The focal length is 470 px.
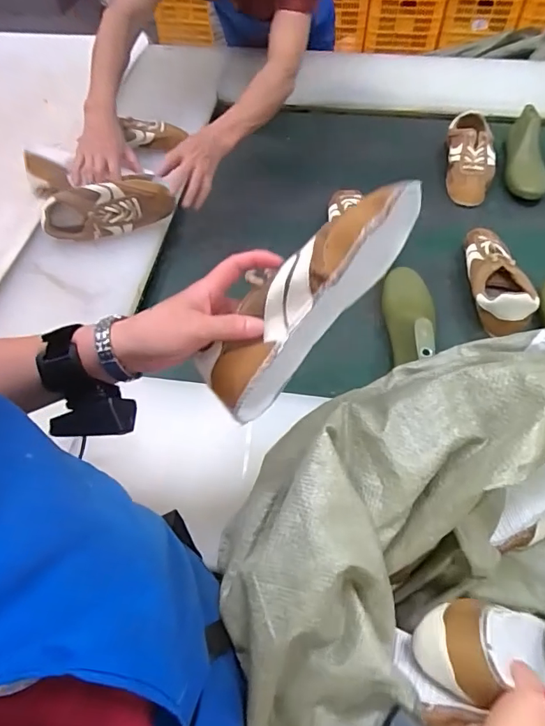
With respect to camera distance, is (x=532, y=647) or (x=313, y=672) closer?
(x=313, y=672)

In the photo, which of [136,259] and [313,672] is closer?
[313,672]

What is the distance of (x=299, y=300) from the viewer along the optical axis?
374 mm

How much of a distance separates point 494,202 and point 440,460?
0.776 meters

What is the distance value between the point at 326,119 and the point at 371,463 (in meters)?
1.001

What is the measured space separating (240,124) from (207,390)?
537 millimetres

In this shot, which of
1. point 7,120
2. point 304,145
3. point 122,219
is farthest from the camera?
point 7,120

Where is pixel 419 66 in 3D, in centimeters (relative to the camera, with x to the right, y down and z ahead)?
(36.1, -72.8, 116.5)

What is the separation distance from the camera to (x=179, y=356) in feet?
1.239

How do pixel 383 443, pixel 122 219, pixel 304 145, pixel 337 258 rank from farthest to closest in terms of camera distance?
pixel 304 145 > pixel 122 219 > pixel 383 443 > pixel 337 258

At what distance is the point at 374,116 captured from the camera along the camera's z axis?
3.819 ft

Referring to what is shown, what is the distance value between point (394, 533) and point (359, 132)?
101.2cm

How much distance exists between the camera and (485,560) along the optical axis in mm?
432

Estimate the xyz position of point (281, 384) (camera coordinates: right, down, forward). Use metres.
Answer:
(0.008, 0.019, 0.422)

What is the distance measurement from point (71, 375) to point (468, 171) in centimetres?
92.2

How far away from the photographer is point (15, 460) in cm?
26.4

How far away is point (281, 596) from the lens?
0.370 metres

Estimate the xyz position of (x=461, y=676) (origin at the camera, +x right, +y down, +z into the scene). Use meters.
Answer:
(0.150, 0.250, 0.378)

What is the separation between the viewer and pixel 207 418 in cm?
65.9

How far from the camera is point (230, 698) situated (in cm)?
39.4

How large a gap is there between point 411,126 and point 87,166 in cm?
75.7

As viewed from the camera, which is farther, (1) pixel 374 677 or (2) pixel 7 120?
(2) pixel 7 120

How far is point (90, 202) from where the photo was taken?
2.674ft
